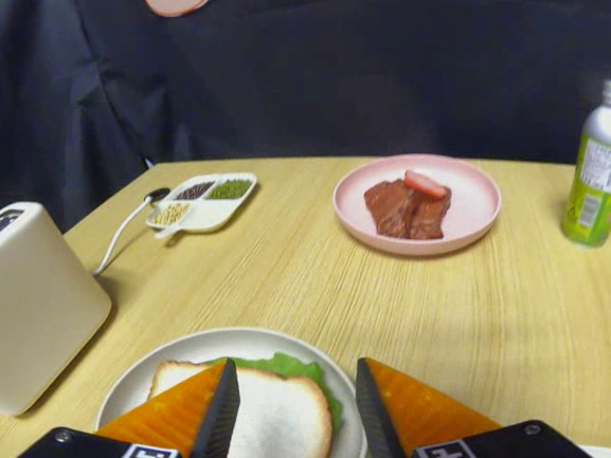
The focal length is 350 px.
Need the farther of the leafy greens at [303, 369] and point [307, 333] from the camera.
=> point [307, 333]
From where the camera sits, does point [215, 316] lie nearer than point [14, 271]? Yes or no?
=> no
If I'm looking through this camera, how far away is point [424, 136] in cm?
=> approximately 58.3 cm
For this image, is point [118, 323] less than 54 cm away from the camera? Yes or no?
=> yes
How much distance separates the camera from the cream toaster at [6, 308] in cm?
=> approximately 21.0 cm
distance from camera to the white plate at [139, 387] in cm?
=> approximately 23.4 cm
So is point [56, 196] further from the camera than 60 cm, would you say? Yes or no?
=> yes
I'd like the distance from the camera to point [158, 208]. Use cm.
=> approximately 51.2 cm
